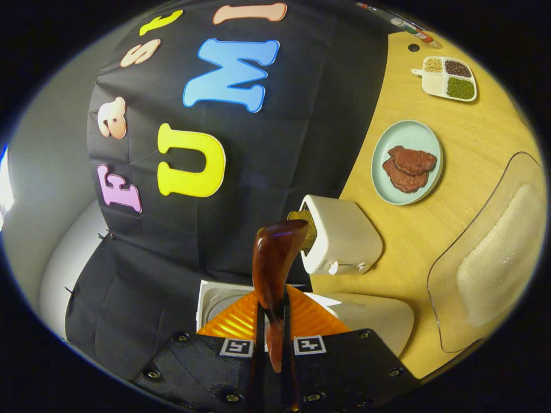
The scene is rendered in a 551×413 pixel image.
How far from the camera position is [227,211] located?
29.35 inches

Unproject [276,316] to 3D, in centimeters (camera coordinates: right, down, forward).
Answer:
(0.1, 8.3, 10.2)

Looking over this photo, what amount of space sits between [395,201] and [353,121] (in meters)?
0.364

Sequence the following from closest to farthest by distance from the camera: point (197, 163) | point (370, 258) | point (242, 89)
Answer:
point (370, 258)
point (242, 89)
point (197, 163)

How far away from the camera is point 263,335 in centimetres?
7.2

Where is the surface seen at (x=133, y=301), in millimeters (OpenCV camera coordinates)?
(-915, 692, 752)

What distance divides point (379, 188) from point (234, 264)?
819 mm

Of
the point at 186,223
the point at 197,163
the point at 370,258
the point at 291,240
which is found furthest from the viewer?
the point at 186,223

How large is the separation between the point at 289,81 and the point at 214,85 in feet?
0.804

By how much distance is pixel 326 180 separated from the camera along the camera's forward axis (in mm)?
663

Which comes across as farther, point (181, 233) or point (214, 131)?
point (181, 233)

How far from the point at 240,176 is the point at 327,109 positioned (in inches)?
16.22

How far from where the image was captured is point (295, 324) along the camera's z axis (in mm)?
83

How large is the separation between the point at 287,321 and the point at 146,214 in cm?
93.4

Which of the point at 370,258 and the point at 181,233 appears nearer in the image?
the point at 370,258

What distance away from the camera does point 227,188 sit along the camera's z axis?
68.8 centimetres

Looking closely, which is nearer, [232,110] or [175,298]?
[232,110]

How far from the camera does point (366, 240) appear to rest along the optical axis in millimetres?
345

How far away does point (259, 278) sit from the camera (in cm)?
9.5

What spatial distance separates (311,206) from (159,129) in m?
0.633

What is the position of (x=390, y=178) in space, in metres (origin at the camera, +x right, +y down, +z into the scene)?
(0.265, -0.074, 0.362)

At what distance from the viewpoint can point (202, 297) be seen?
0.335 m

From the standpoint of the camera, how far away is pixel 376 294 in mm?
337
